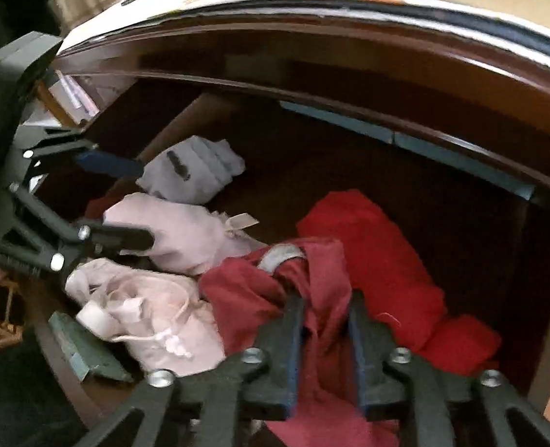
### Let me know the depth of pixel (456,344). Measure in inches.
Pixel (456,344) has a depth from the camera of 4.3 in.

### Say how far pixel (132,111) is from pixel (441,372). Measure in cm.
Going straight from pixel (132,111) to pixel (441,372) covers 35.4 cm.

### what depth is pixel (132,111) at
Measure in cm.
The camera is separated from pixel (132,111) by 29.6 cm.

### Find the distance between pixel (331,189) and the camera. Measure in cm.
The range from the camera to pixel (331,189) is 22.1 cm.

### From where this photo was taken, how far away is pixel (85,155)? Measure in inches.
The camera is separated from pixel (85,155) by 7.3 in.

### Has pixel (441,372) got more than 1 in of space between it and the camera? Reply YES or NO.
YES.

